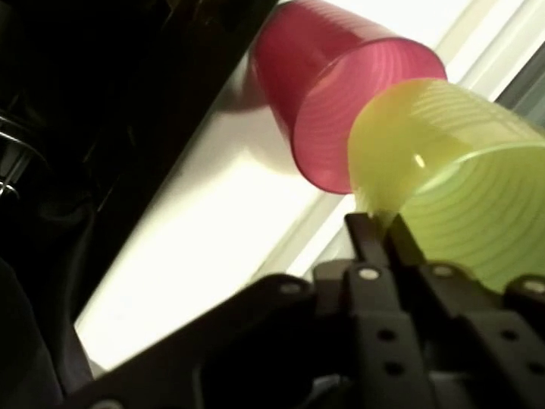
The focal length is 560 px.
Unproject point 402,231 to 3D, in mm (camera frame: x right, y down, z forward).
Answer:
(36, 7, 154)

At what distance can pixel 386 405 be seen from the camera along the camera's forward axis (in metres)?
0.079

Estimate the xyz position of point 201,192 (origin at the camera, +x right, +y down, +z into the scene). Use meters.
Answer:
(-0.044, -0.008, 0.345)

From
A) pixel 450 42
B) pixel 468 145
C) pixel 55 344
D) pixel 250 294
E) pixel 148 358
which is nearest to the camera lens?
pixel 148 358

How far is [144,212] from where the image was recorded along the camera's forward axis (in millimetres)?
350

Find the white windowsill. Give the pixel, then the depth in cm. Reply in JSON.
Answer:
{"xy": [197, 245], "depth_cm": 37.0}

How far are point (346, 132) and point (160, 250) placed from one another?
7.04 inches

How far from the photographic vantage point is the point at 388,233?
6.09 inches

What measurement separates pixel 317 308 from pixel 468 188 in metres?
0.104

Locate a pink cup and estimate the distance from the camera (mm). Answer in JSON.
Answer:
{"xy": [326, 87], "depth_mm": 218}

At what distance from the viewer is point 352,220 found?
0.536ft

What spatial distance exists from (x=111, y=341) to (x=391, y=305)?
318 mm

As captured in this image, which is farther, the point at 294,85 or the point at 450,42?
the point at 450,42

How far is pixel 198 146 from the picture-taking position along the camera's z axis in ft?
1.077

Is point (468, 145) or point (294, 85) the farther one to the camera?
point (294, 85)

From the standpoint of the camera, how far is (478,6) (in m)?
0.315

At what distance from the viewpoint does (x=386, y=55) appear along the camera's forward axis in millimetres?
218

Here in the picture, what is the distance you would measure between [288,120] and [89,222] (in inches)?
10.76

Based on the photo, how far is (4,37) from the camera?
0.481 metres

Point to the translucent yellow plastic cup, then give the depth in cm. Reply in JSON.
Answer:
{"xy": [486, 186], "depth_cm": 19.6}
